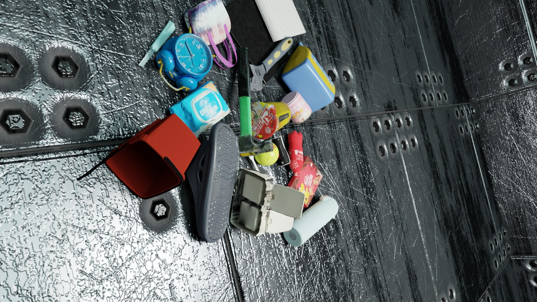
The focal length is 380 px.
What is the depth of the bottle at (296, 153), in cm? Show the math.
Edges: (295, 130), (297, 177)
True size: about 13.4 cm
Size in the image = sqrt((297 - 295)^2 + (177 - 130)^2) = 47 px
Depth = focal length * true size / size in the image = 380 * 13.4 / 47 = 108.3 cm
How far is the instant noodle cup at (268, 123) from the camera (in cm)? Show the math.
Edges: (251, 119), (290, 119)
True size: about 10.6 cm
Size in the image = 290 - 251 = 39 px
Depth = focal length * true size / size in the image = 380 * 10.6 / 39 = 103.3 cm
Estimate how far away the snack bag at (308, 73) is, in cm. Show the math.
Edges: (290, 56), (327, 105)
True size: about 19.3 cm
Size in the image = sqrt((327 - 290)^2 + (105 - 56)^2) = 61 px
Depth = focal length * true size / size in the image = 380 * 19.3 / 61 = 120.2 cm
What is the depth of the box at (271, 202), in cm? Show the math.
Edges: (232, 202), (303, 202)
True size: about 16.7 cm
Size in the image = 303 - 232 = 71 px
Depth = focal length * true size / size in the image = 380 * 16.7 / 71 = 89.4 cm
